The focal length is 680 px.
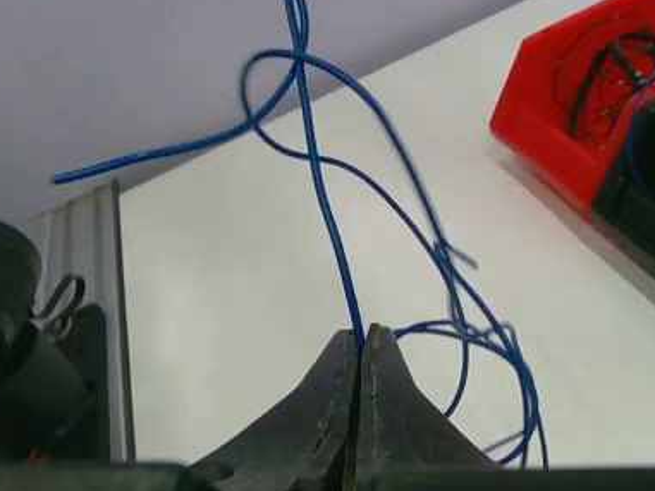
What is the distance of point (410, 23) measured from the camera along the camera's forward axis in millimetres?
660

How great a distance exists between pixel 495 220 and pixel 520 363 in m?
0.12

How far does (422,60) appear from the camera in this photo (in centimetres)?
63.4

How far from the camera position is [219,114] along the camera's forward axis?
0.67 meters

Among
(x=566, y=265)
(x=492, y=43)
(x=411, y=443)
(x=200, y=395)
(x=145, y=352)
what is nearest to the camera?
(x=411, y=443)

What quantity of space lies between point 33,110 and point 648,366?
0.54 m

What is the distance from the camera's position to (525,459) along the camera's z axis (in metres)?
0.30

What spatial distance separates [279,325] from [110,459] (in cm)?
12.3

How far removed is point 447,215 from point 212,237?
190 mm

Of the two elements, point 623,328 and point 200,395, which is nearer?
point 623,328

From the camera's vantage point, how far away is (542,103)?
44.9cm

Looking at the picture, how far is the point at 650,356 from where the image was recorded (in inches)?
12.49

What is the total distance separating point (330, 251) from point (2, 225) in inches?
7.81

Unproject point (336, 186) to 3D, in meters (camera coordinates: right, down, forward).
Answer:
(0.007, -0.046, 0.528)

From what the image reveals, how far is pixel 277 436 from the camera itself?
0.285 feet

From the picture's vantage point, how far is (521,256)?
15.71 inches

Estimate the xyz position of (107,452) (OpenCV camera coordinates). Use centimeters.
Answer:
(-12.5, 11.9, 39.8)

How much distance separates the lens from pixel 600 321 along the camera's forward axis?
0.34m

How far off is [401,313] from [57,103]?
39.5 cm

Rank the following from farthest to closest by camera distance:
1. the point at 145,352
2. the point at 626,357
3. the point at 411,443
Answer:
the point at 145,352 > the point at 626,357 > the point at 411,443

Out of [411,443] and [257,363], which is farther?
[257,363]

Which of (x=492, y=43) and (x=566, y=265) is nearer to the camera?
(x=566, y=265)

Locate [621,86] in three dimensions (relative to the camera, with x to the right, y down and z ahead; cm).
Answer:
(19.3, -10.5, 43.3)
